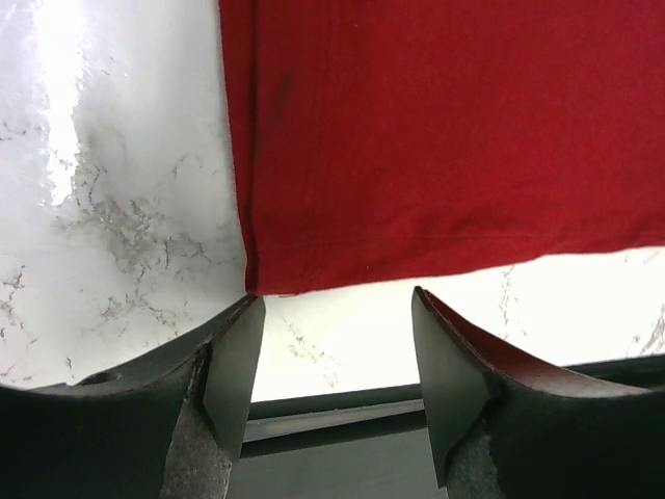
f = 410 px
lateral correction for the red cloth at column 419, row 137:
Right.
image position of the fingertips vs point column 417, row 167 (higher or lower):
Lower.
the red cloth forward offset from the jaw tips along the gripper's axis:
40 mm.
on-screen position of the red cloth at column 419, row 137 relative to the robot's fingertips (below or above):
Above.
